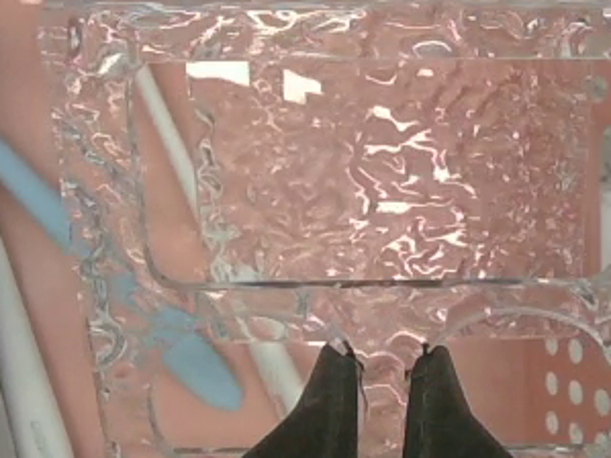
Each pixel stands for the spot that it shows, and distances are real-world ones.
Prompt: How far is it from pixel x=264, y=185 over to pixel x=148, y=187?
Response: About 1.9 centimetres.

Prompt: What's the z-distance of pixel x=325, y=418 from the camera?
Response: I'd estimate 10.6 centimetres.

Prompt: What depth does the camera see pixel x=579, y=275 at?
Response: Its depth is about 12.9 centimetres.

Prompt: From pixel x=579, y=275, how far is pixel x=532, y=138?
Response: 2.4 centimetres or so.

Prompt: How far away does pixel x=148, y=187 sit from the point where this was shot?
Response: Roughly 13.8 centimetres.

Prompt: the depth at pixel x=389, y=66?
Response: Looks like 12.6 centimetres.

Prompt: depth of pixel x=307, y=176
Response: It's roughly 13.3 centimetres from the lens.

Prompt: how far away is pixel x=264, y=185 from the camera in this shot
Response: Roughly 13.5 centimetres.

